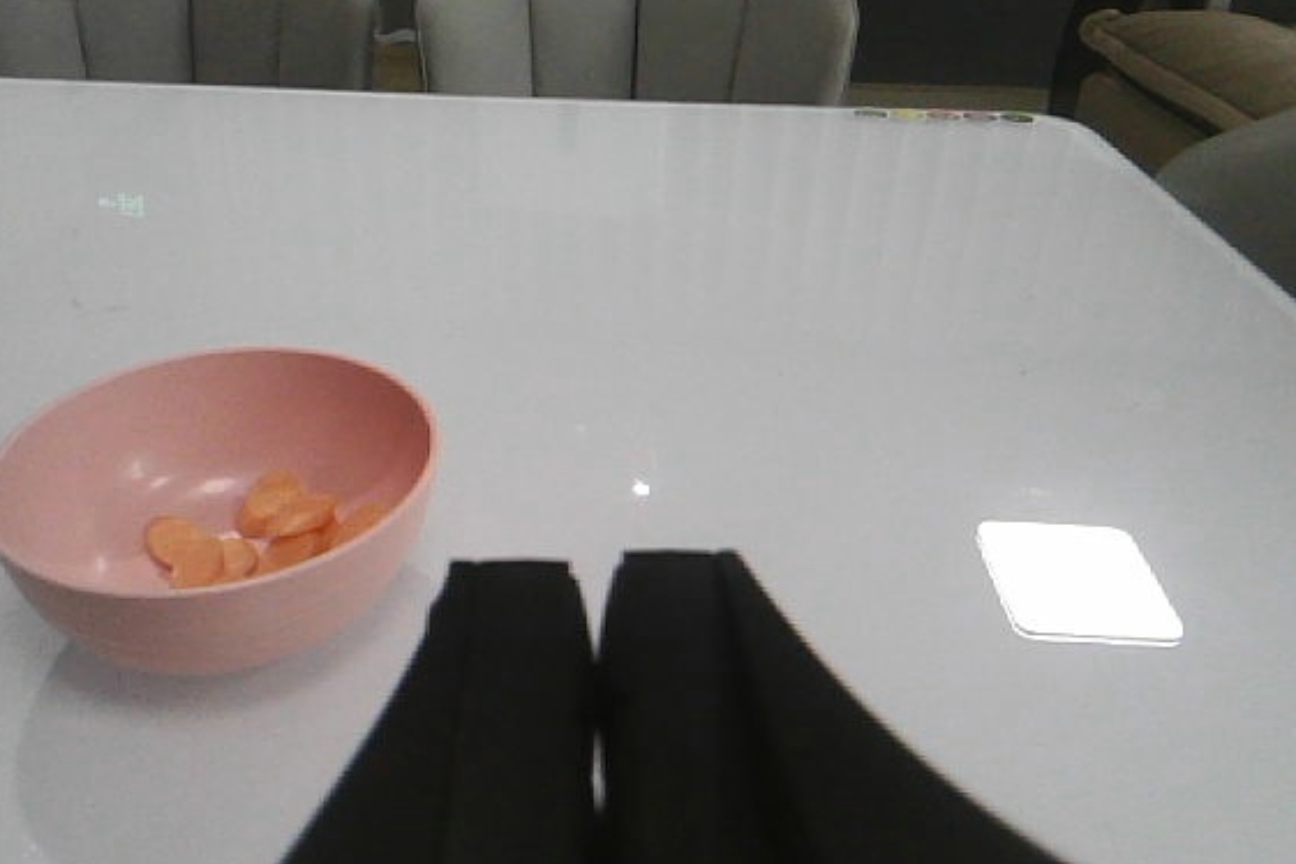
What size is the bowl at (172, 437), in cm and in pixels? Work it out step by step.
Real size: about 12.7 cm
Edges: (1, 559), (434, 463)
Apparent size = sqrt((434 - 1)^2 + (559 - 463)^2) = 444 px
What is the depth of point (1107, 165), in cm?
78.8
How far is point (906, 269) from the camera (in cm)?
62.9
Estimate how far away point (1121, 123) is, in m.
1.516
